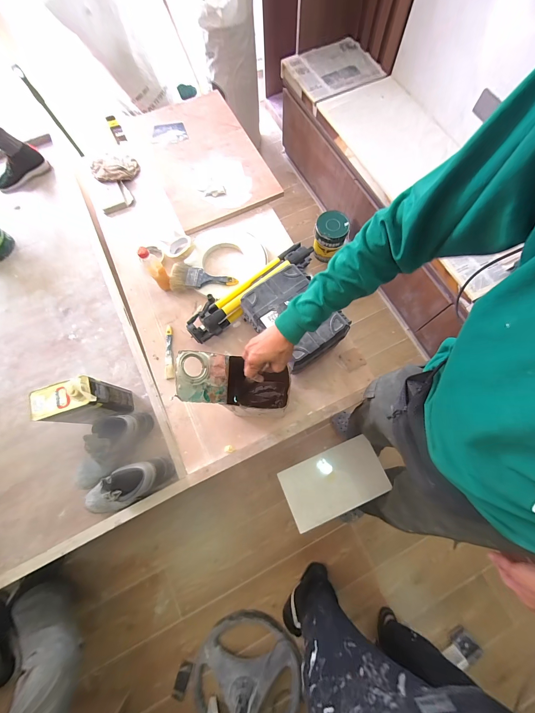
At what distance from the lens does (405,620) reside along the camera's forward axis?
102.9 centimetres

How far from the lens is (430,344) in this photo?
1.305 metres

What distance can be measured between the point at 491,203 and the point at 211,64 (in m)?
1.844

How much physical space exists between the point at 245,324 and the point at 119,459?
602mm

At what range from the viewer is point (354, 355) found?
32.49 inches

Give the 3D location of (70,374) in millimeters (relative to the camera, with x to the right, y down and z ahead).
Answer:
(-759, 69, 1063)

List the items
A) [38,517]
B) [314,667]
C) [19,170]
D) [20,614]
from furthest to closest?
[19,170] > [20,614] > [38,517] > [314,667]

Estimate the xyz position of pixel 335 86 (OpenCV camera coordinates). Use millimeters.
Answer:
(339, -1322, 1314)

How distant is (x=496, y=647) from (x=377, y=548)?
528 mm

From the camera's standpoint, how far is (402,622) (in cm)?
102.7

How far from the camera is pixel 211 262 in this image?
94.2 centimetres

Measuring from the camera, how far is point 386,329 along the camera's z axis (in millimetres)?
1427

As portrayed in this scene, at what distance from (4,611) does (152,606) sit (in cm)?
54.8

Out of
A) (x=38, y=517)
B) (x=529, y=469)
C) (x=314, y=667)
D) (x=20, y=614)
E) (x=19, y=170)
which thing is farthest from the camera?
(x=19, y=170)

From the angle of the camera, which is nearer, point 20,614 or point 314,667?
point 314,667

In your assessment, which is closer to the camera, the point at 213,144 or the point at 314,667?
the point at 314,667

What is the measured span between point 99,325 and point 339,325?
0.950m

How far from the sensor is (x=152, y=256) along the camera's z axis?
0.800 metres

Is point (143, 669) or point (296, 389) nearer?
point (296, 389)

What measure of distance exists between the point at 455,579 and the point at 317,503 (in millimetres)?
783

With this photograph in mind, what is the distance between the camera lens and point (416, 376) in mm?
506

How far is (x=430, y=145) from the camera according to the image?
1.305 m

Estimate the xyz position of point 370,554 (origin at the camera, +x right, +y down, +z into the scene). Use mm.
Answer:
(445, 855, 1139)
